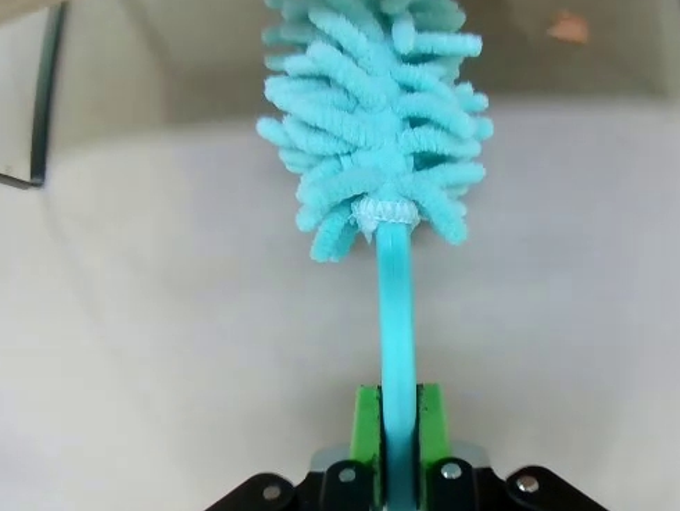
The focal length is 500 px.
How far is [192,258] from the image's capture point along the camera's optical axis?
0.25 metres

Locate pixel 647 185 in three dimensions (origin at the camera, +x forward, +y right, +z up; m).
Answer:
(0.221, 0.156, 0.037)

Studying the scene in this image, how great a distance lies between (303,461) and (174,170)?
16.4cm

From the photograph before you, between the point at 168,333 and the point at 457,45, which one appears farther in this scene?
the point at 168,333

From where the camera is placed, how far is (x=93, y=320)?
25.6 centimetres

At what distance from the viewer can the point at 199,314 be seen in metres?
0.25

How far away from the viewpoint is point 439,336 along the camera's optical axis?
23.2cm

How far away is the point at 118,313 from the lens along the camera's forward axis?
0.25m

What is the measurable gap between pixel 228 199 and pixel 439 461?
179 millimetres

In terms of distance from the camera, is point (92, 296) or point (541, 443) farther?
point (92, 296)

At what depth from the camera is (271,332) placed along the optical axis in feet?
0.79

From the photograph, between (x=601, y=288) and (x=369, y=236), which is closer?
(x=369, y=236)

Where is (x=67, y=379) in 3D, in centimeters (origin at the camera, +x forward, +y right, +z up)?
(25.6, -15.9, -7.1)

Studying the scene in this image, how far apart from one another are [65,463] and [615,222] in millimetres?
336

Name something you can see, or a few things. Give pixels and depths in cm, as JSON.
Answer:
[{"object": "duster", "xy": [380, 104], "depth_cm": 13.7}]

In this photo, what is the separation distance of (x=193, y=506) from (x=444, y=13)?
0.855 ft

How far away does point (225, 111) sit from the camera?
253 mm

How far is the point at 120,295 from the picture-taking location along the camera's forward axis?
10.00 inches
